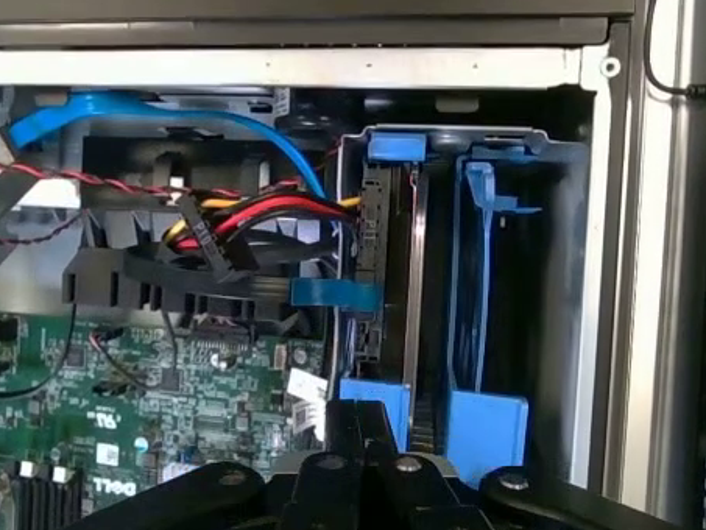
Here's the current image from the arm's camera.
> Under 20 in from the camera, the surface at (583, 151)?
yes
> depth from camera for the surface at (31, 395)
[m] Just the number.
0.347
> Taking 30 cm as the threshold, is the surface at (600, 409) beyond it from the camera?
no
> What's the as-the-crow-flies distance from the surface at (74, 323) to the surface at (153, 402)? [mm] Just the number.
66
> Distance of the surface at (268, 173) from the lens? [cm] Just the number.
23.7
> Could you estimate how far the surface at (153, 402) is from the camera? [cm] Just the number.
33.9
